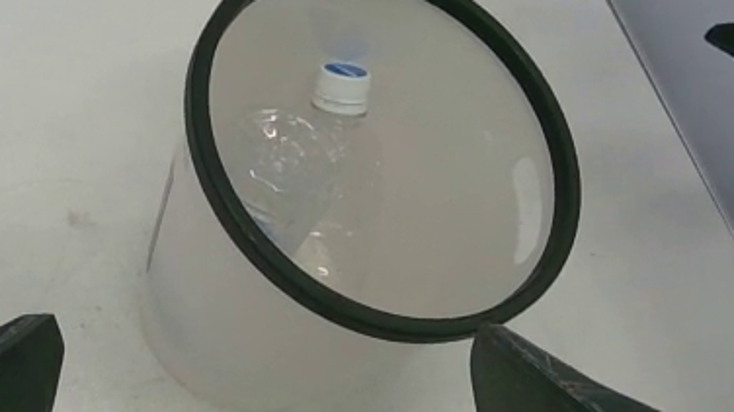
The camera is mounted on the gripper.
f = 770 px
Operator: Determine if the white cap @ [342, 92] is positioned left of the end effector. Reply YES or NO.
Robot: NO
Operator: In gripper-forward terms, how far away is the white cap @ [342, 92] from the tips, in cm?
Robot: 25.6 centimetres
